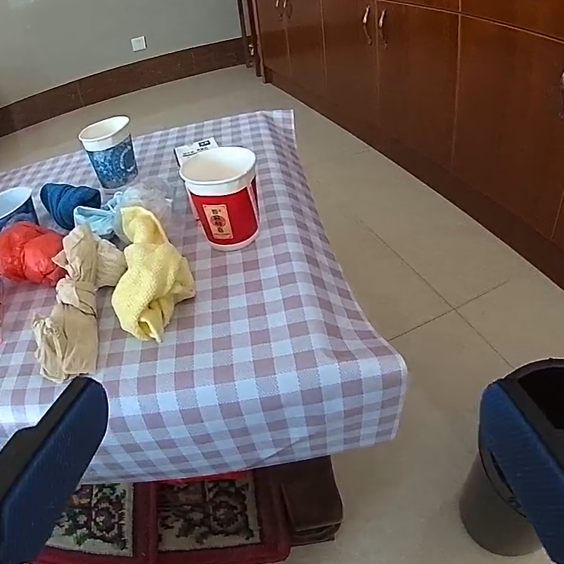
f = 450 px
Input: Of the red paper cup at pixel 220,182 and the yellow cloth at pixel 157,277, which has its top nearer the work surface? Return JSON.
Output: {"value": "yellow cloth"}
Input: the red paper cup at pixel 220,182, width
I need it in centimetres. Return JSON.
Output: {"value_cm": 5.8}
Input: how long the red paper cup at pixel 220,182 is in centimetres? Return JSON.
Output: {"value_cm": 9.5}
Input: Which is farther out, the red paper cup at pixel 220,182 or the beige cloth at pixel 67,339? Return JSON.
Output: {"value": "red paper cup"}
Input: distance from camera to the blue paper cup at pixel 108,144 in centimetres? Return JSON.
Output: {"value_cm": 49.5}
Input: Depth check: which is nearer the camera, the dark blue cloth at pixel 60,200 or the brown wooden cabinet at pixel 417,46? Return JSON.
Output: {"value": "dark blue cloth"}
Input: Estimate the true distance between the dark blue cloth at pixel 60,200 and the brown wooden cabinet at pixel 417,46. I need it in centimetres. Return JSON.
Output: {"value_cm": 103.2}
